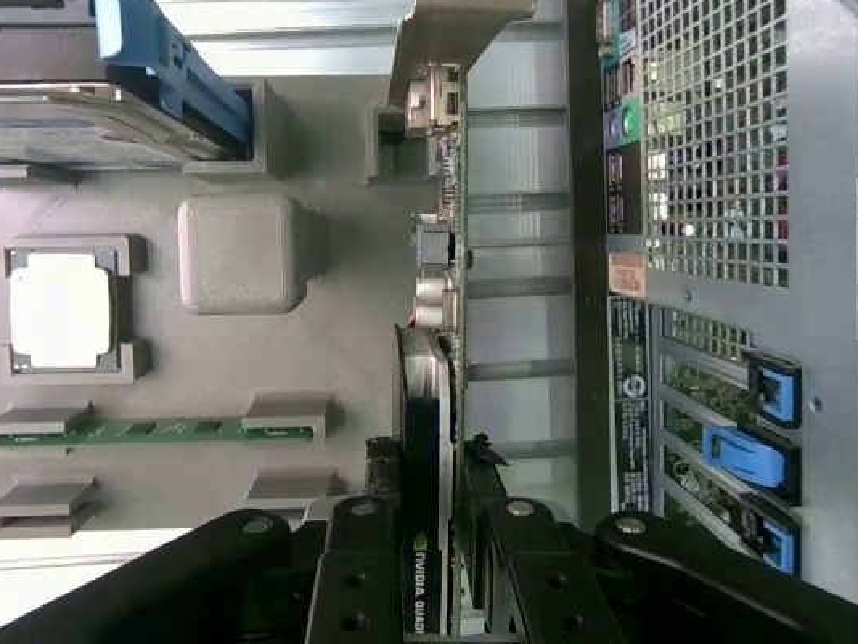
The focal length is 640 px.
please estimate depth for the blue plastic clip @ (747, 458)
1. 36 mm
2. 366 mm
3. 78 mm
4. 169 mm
4.
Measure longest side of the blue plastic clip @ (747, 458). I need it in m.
0.024 m
